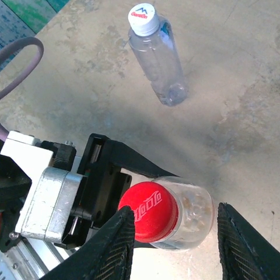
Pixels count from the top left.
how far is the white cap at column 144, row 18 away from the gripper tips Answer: 22 cm.
